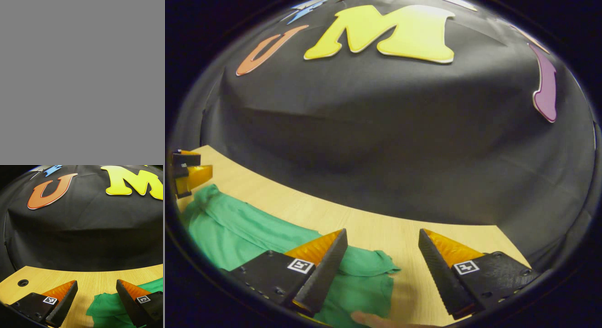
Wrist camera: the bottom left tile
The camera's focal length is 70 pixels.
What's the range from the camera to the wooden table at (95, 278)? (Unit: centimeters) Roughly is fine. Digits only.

19

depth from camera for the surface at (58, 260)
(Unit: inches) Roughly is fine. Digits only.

12

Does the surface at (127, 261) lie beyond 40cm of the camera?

No.

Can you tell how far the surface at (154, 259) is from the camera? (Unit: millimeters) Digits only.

165

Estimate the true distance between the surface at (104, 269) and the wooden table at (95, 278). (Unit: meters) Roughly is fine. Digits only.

0.07

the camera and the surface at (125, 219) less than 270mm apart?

Yes.

